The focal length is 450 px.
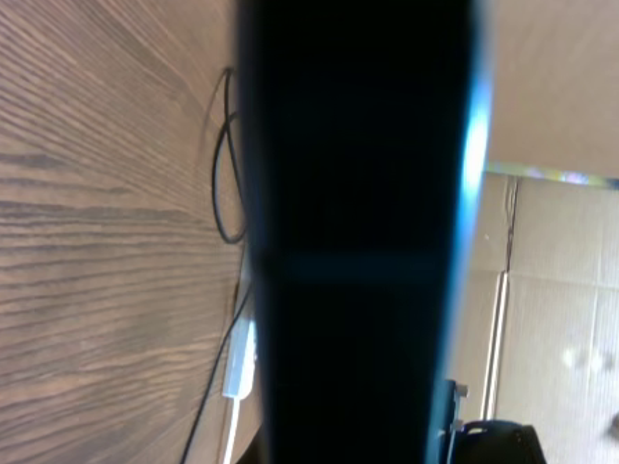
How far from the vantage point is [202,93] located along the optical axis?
1.347 ft

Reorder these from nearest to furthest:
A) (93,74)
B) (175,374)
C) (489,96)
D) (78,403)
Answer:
(93,74) → (78,403) → (175,374) → (489,96)

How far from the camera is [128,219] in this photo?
324 mm

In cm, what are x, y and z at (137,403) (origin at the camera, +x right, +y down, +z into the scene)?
(-13.7, 13.8, 37.3)

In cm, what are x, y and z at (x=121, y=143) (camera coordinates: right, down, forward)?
(-12.3, -5.8, 30.5)

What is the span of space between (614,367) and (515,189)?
0.416 meters

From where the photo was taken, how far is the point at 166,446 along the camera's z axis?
0.437 metres

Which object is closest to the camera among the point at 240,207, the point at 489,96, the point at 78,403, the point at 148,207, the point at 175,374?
the point at 78,403

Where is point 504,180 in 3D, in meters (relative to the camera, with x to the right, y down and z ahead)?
(0.423, -0.111, 0.942)

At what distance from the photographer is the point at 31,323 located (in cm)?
24.9

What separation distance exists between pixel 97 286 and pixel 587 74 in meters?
0.589

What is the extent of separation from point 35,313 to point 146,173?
12.7 cm

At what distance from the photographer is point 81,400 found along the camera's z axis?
0.300 metres

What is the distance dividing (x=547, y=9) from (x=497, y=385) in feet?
2.386

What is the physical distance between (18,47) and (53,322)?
145 millimetres

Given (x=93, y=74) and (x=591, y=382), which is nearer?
(x=93, y=74)

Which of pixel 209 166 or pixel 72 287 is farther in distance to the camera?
pixel 209 166

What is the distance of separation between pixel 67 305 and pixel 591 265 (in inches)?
37.67

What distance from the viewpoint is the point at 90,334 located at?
0.300 m

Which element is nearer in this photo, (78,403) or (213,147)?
(78,403)

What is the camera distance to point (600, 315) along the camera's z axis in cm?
87.8

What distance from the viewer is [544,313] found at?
897 mm

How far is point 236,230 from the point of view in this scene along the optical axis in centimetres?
54.5
